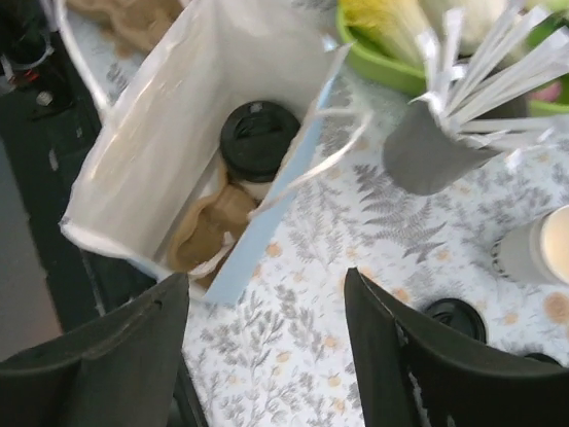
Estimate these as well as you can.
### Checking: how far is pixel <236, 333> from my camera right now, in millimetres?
499 millimetres

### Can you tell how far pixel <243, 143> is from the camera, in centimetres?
40.7 centimetres

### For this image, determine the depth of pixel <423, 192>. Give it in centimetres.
54.4 centimetres

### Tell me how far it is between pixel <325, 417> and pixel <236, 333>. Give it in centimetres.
14.8 centimetres

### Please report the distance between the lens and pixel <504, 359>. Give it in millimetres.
72 millimetres

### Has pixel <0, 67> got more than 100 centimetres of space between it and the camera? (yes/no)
No

